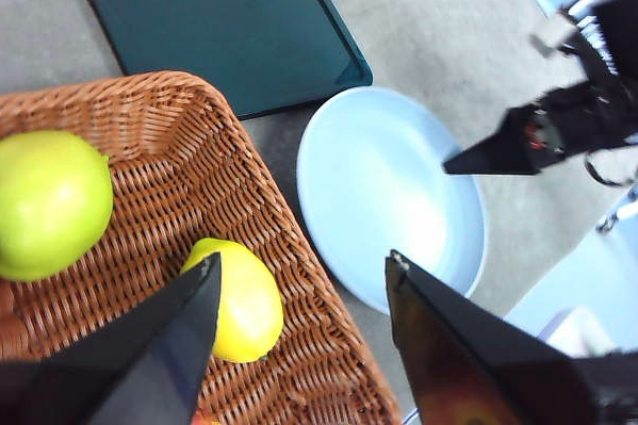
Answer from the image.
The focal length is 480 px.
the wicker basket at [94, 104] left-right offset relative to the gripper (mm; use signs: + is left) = 131
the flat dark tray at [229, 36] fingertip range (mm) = 374
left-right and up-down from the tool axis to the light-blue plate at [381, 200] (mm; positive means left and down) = [-75, 122]
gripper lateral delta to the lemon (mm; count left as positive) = 39
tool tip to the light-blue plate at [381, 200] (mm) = 349
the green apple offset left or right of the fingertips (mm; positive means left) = 132
